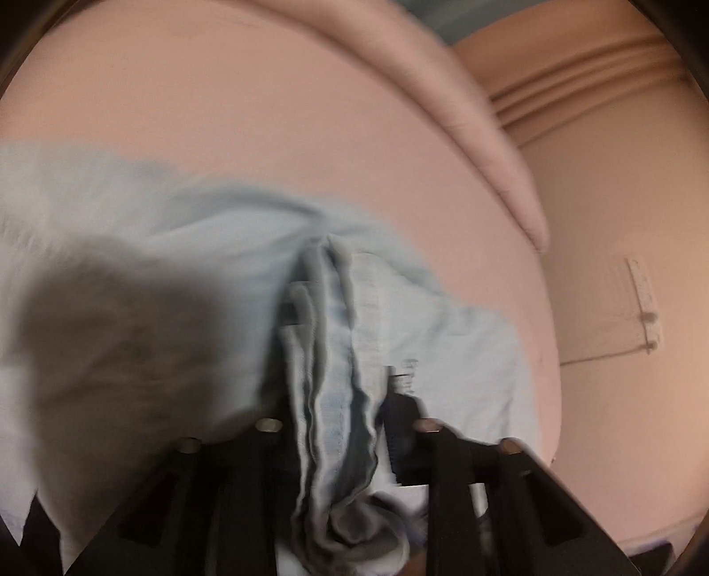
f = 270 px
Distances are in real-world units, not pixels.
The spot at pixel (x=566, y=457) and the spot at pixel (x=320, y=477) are 1.16 m apart.
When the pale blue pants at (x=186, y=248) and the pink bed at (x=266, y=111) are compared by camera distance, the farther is the pink bed.
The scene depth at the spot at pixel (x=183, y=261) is 0.09 m.
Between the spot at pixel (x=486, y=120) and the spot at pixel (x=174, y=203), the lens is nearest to the spot at pixel (x=174, y=203).
